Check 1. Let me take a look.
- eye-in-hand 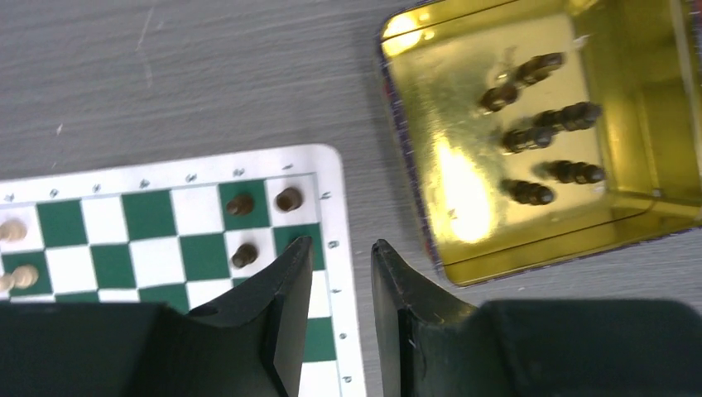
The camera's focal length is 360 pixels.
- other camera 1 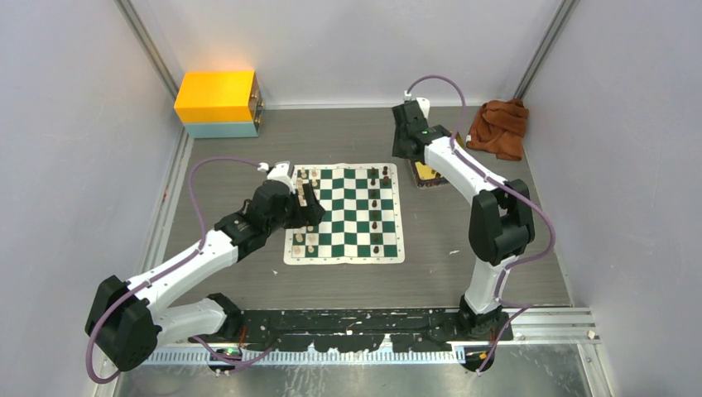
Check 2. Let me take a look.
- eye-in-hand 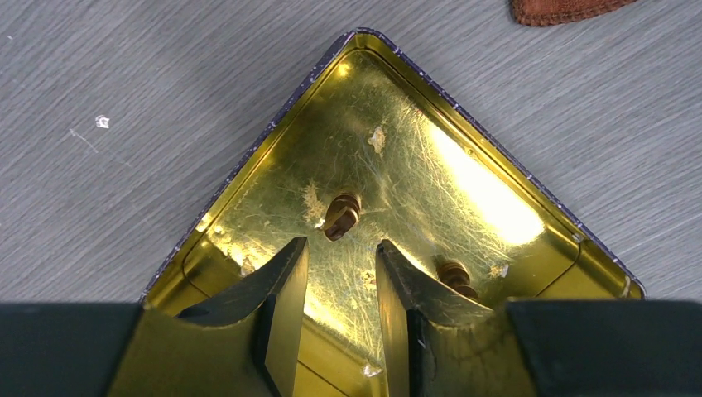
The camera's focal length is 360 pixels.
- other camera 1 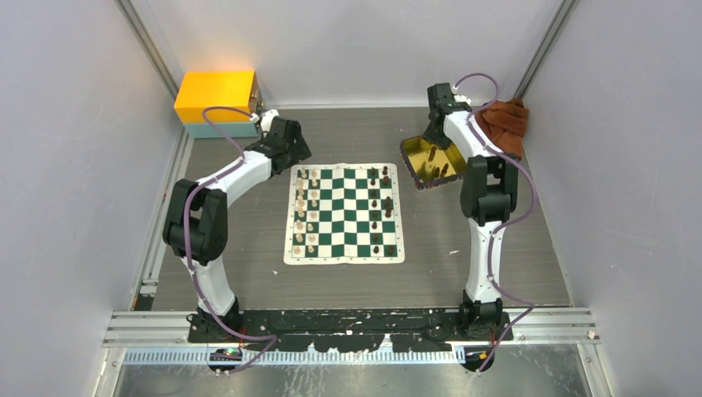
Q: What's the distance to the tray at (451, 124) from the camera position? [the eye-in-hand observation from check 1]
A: Somewhere near 256 mm.
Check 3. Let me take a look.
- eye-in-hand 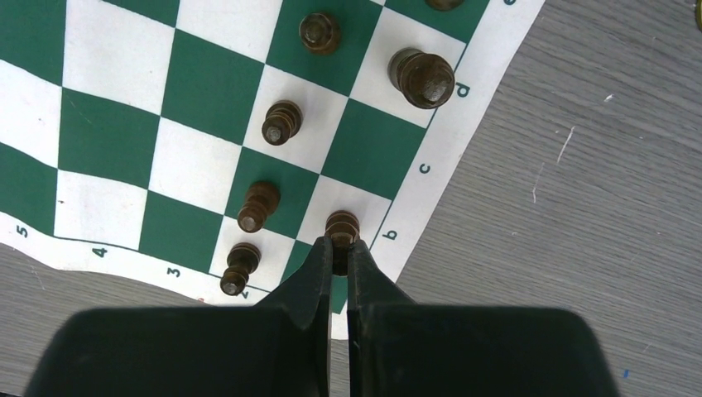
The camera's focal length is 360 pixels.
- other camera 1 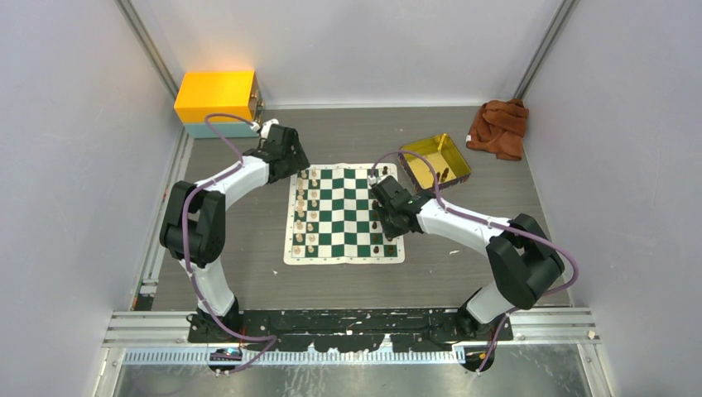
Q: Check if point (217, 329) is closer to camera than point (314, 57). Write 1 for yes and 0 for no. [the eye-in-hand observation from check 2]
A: 1
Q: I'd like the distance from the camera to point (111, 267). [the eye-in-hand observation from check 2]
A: It's roughly 223 mm from the lens.
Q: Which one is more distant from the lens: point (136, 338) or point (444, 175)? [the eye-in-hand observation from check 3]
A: Point (444, 175) is farther.
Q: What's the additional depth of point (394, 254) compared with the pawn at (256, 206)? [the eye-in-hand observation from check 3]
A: Point (394, 254) is 33 mm farther back.
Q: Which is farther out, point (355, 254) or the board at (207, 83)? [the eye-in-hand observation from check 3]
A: The board at (207, 83) is further away.
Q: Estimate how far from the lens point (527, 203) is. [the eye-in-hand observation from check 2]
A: About 191 mm.
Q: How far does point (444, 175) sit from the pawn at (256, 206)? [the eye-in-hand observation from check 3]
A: It's about 86 mm.
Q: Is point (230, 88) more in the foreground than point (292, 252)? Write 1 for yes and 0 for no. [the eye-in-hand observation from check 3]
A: 1
